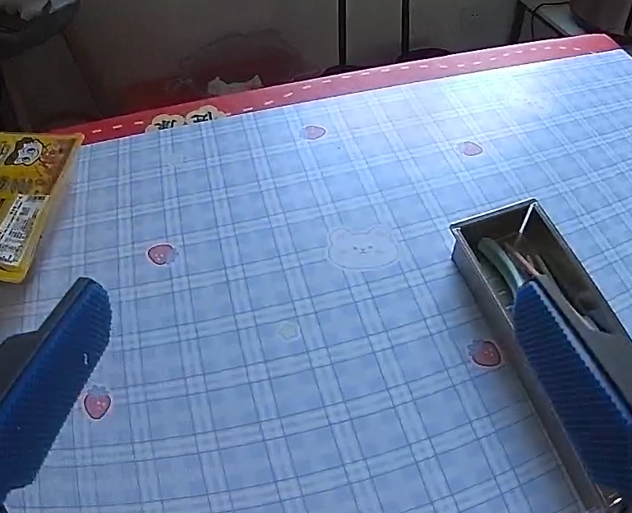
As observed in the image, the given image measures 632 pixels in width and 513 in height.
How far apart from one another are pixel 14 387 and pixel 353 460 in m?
0.323

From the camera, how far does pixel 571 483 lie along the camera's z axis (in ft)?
1.098

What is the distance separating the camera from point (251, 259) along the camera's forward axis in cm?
47.1

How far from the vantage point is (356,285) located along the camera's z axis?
45.3cm

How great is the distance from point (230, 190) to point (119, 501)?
0.327 metres

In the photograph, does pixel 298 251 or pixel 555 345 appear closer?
pixel 555 345

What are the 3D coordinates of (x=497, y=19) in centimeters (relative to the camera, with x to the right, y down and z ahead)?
(61.8, -76.9, 147.9)

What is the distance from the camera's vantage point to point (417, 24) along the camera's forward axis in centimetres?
141.4

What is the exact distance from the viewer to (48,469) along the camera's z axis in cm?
34.6

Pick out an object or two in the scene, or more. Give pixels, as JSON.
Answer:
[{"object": "tray", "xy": [495, 267]}]

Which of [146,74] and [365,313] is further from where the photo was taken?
[146,74]

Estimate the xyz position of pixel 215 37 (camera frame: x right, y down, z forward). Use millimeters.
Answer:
(-273, -581, 1249)

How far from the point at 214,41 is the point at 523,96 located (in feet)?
3.061

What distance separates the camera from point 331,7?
127.7cm

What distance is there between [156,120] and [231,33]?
79.7cm

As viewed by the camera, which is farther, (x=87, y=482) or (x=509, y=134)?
(x=509, y=134)

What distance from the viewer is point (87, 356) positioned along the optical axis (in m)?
0.106

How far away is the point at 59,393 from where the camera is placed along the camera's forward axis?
92mm
